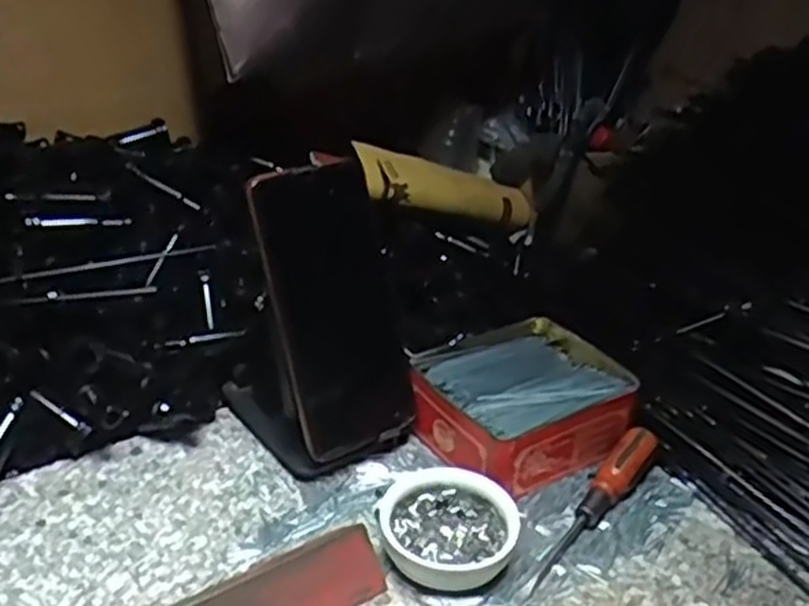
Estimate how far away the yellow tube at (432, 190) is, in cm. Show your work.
Endpoints: (362, 169), (535, 215)
Real size ≈ 15.6 cm
Size in pixels = √((535 - 362)² + (215 - 169)²) = 179 px
Focal length ≈ 850 px
Depth = focal length × real size / size in pixels = 850 × 15.6 / 179 = 74.1 cm
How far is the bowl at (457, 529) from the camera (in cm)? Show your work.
Endpoints: (378, 527), (520, 527)
Real size ≈ 7.6 cm
Size in pixels = 520 - 378 = 142 px
Depth = focal length × real size / size in pixels = 850 × 7.6 / 142 = 45.5 cm
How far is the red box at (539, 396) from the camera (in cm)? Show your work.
Endpoints: (412, 386), (640, 386)
Real size ≈ 14.4 cm
Size in pixels = 640 - 412 = 228 px
Depth = focal length × real size / size in pixels = 850 × 14.4 / 228 = 53.7 cm
